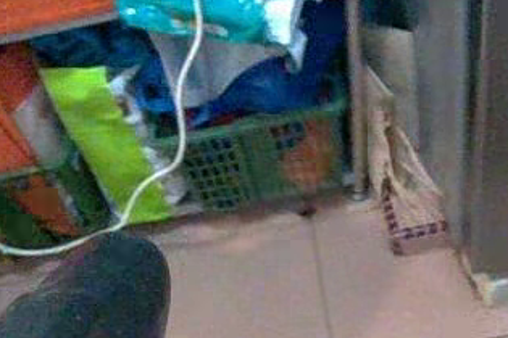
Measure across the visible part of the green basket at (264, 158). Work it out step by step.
Actual size ≈ 25.3 cm
Endpoints: (191, 183), (341, 134)
Size in the image = sqrt((341 - 191)^2 + (183 - 134)^2) = 158 px
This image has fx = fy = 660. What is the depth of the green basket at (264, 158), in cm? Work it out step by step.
Depth = focal length * actual size / size in the image = 660 * 25.3 / 158 = 105.7 cm
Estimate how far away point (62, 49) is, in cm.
91.0
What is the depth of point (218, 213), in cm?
118.5
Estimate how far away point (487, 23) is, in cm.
62.6
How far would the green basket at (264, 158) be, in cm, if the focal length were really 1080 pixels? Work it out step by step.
Depth = focal length * actual size / size in the image = 1080 * 25.3 / 158 = 172.9 cm
